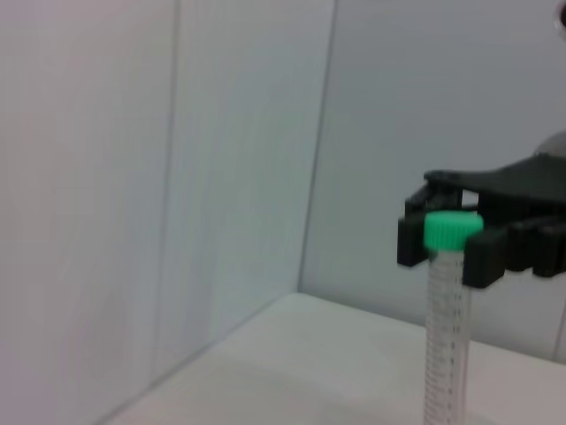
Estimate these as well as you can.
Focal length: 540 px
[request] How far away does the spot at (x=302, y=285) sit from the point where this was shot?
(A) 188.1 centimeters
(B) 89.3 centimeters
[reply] B
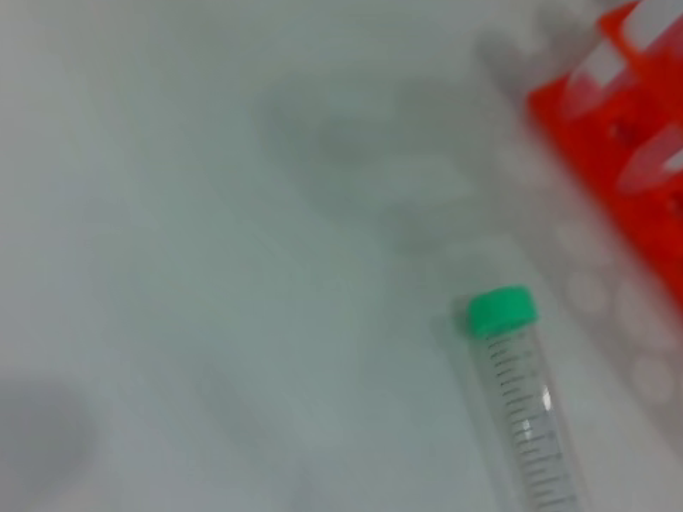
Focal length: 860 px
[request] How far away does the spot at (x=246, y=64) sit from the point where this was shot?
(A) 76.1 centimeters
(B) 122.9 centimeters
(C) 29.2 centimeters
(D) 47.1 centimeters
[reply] C
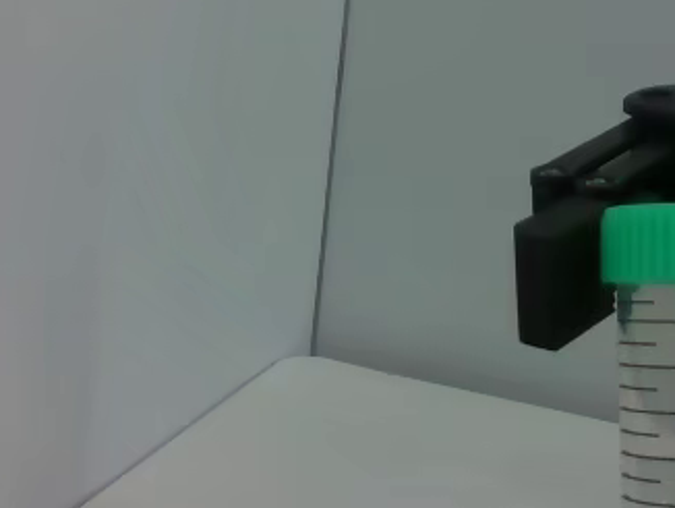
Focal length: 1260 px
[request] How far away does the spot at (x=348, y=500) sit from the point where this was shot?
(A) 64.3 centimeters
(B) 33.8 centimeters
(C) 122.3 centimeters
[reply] A
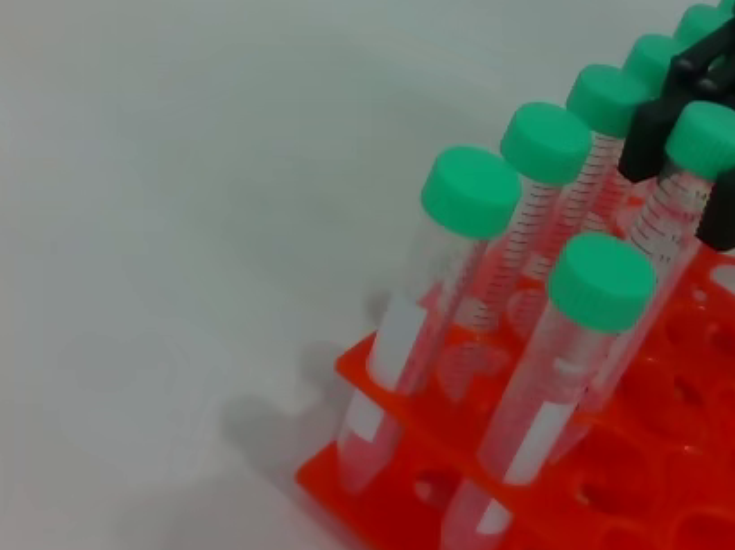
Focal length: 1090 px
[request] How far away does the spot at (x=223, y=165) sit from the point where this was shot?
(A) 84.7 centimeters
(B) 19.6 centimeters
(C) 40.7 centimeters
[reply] C
